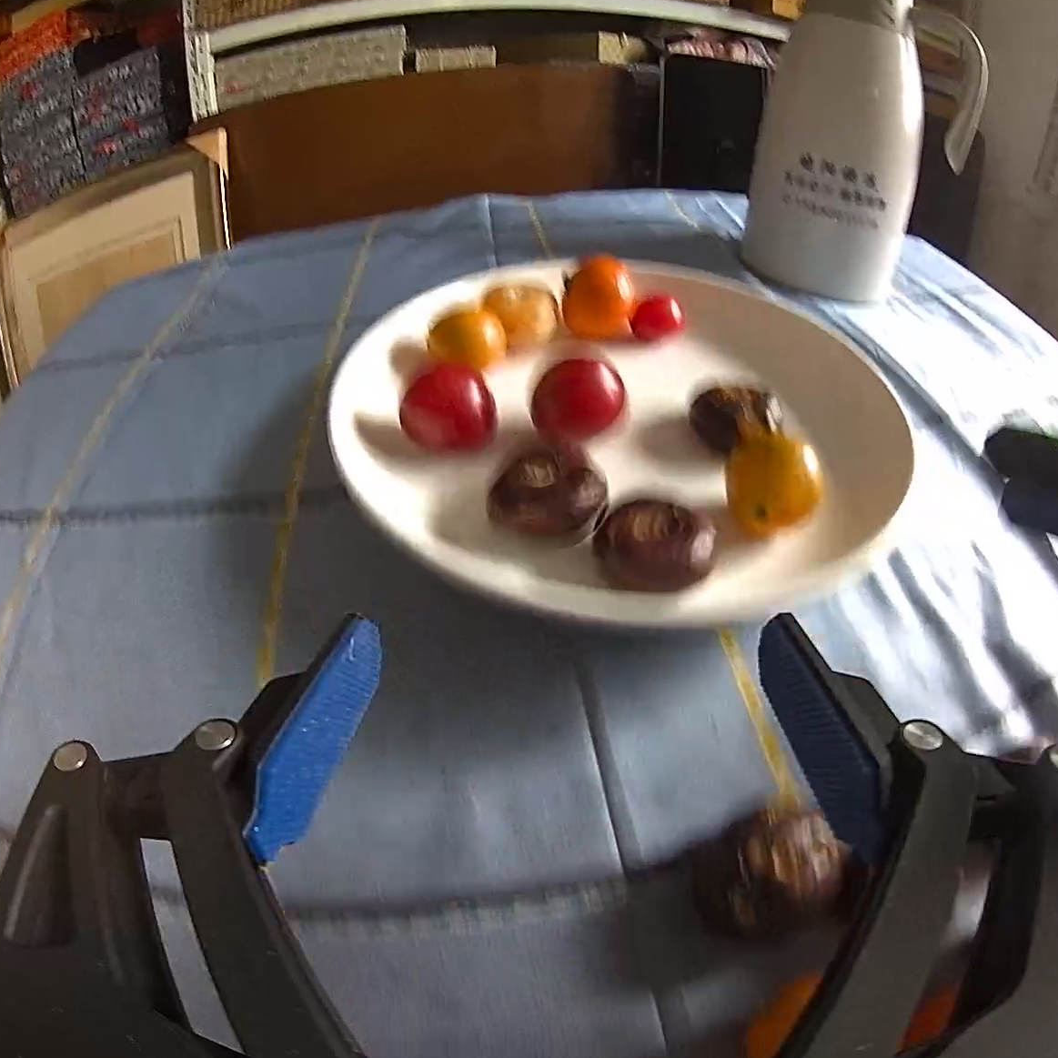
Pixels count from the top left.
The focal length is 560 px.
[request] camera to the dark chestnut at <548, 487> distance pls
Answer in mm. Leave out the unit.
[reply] 188
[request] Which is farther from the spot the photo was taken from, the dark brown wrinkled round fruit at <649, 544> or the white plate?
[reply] white plate
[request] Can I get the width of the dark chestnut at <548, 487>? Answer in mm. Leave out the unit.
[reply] 40
